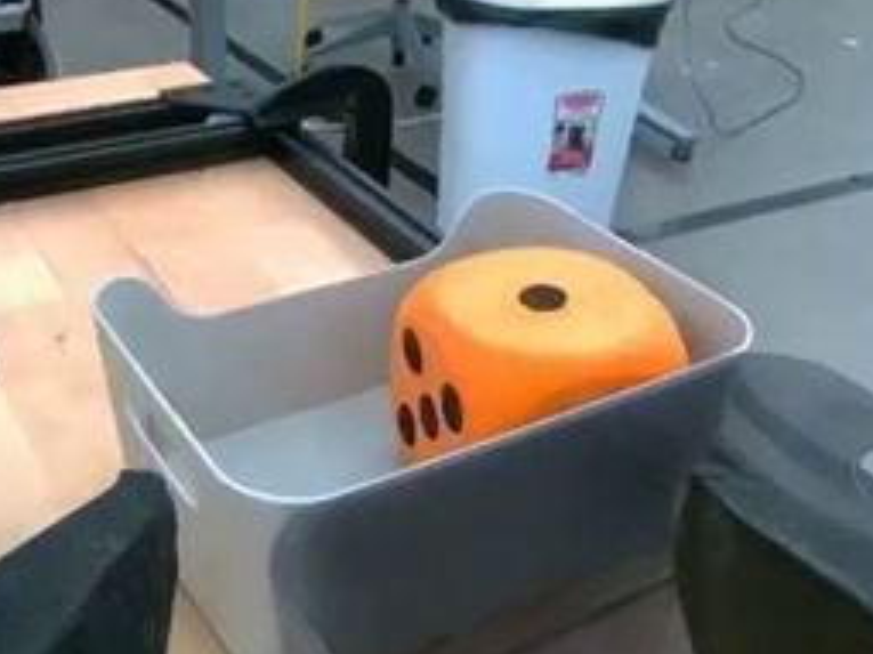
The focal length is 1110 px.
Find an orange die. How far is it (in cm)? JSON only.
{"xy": [532, 354], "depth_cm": 34.6}
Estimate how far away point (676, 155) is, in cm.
284.5
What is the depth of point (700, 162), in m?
2.810
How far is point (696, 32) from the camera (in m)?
3.741
